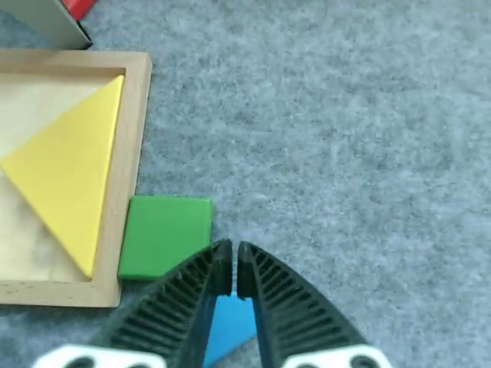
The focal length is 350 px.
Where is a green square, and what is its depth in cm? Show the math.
Location: (165, 237)
Endpoints: (124, 236), (210, 240)
Size in the image = √((210 - 124)² + (240 - 236)²) = 86 px
Physical size ≈ 3.6 cm
Depth = focal length × physical size / size in the image = 350 × 3.6 / 86 = 14.7 cm
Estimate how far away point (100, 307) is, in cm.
13.8
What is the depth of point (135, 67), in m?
0.170
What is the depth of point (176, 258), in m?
0.142
